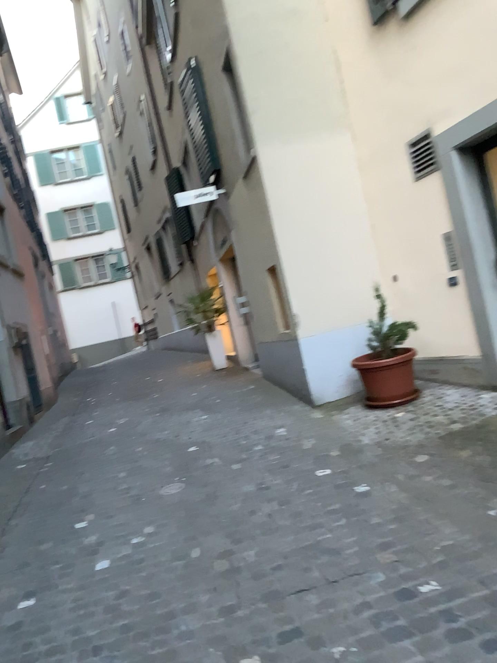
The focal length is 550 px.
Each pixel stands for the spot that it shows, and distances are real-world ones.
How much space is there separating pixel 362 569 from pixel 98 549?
161 cm

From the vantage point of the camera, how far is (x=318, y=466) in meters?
3.89

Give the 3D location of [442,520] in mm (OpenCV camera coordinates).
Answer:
(987, 991, 2783)

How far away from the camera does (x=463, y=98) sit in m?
4.35

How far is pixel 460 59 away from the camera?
4.34 meters

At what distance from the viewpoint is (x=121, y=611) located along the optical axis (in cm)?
253

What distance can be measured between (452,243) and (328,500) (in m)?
2.59

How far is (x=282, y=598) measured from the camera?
7.87ft

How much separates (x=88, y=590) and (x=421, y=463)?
6.97 feet

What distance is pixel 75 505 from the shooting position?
409 cm

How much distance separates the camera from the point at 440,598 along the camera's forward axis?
86.1 inches

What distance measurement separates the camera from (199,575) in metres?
2.72

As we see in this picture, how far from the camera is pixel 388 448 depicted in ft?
13.0

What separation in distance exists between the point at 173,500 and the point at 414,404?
2.24m

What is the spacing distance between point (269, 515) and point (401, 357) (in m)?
2.22

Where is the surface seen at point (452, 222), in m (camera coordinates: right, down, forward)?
(1.72, -0.85, 4.59)

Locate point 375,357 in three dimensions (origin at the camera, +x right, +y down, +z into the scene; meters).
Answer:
(1.15, 0.30, 4.96)
